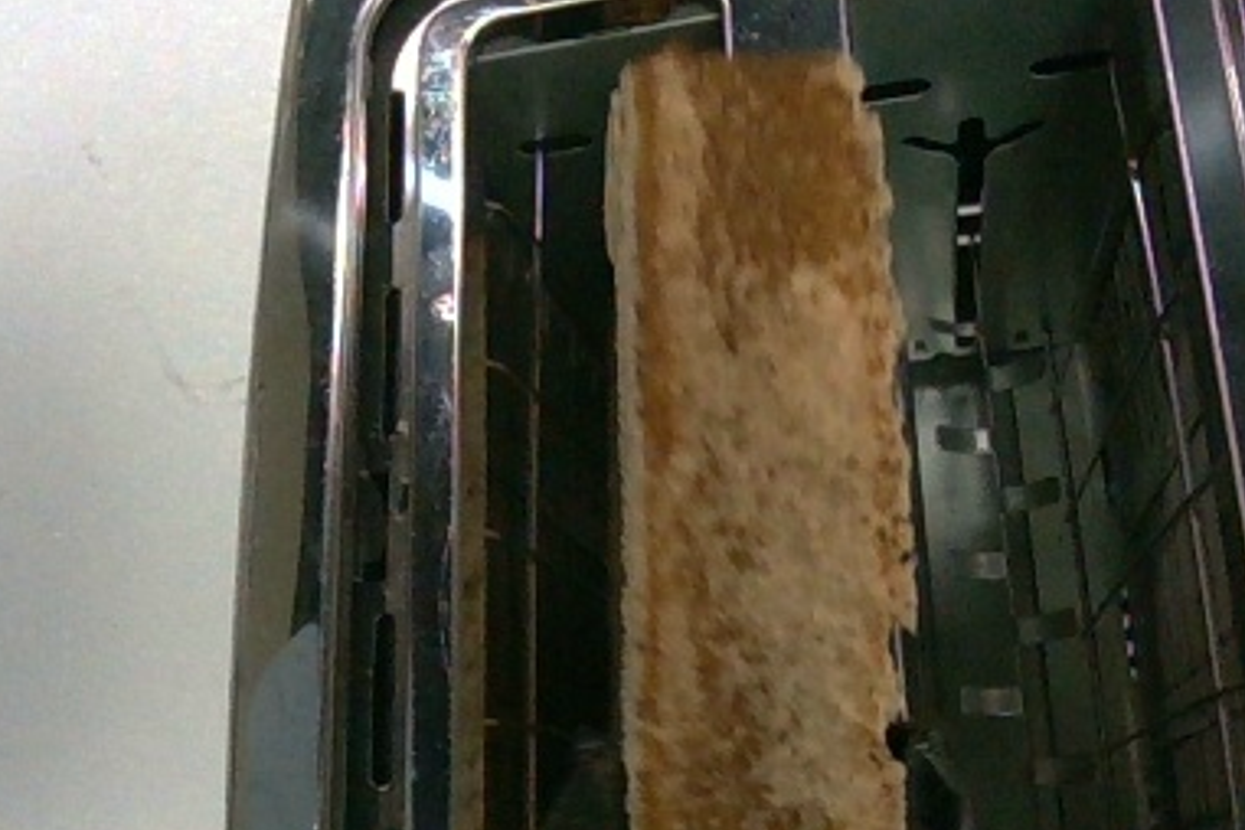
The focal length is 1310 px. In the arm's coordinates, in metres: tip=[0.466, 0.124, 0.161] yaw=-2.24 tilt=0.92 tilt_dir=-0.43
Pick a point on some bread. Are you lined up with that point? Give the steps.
Bread: pixel (749, 426)
Spot straight below the gripper: (658, 764)
Offset right in the picture ≈ 0.011 m
Offset up in the picture ≈ 0.018 m
Picture right, in the arm's axes = (cos(yaw), sin(yaw)) = (cos(-2.24), sin(-2.24)) = (-0.620, -0.784)
Picture up, in the arm's axes = (-sin(yaw), cos(yaw)) = (0.784, -0.620)
Move = offset right × picture right + offset up × picture up = 0.011 × (-0.620, -0.784) + 0.018 × (0.784, -0.620) = (0.007, -0.020) m
Target = tip + move = (0.466, 0.124) + (0.007, -0.020) = (0.473, 0.104) m
Distance to move = √(0.007² + (-0.020)²) = 0.021 m
Lined up (within 0.02 m)? 0.021 ≥ 0.02, so no
